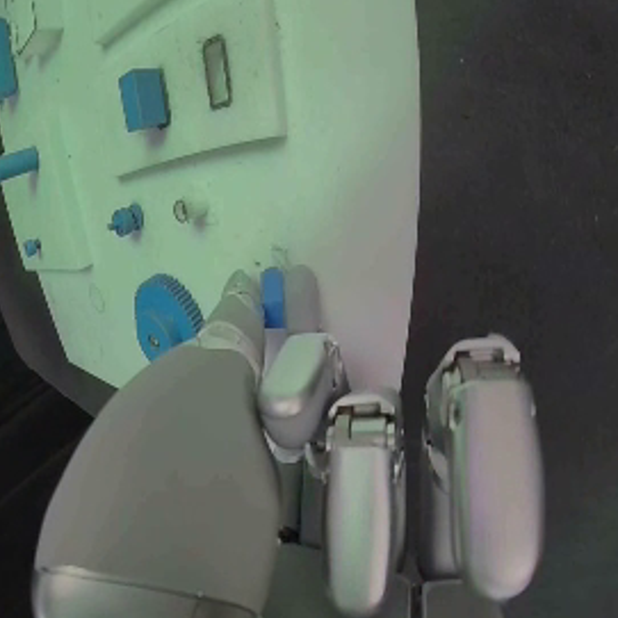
Tell me the distance from the viewpoint to the point at (92, 55). (in centimeters) A rough figure will do. Reply in plain English.

Roughly 14 cm from the viewpoint.

Can you measure the point at (151, 42) to the small peg near (272, 293) (centimeters)? A rough figure will do. Reply in plain English.

Close to 11 cm.

